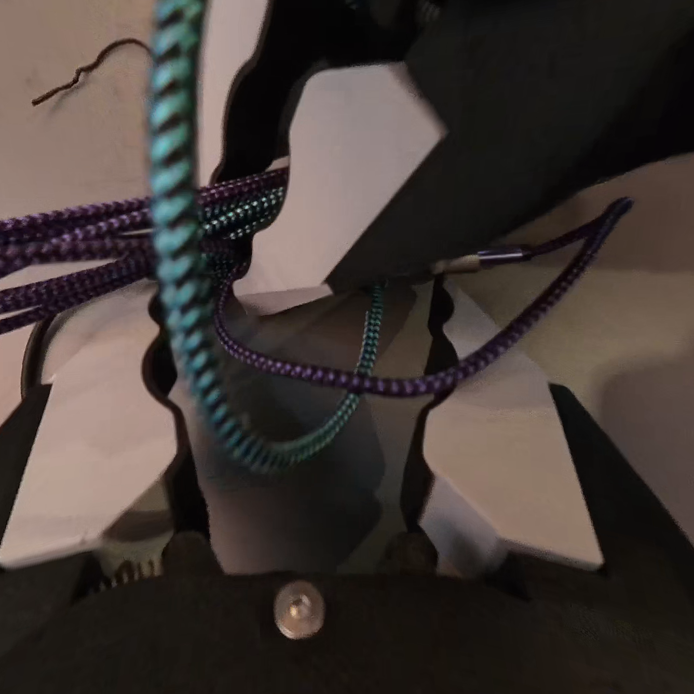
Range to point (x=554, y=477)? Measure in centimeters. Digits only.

7.4

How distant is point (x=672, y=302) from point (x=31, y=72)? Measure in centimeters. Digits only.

26.6

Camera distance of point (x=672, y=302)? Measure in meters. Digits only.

0.180

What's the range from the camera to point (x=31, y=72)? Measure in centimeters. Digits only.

14.2

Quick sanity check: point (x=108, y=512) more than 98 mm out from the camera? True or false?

false

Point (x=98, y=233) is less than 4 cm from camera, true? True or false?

false

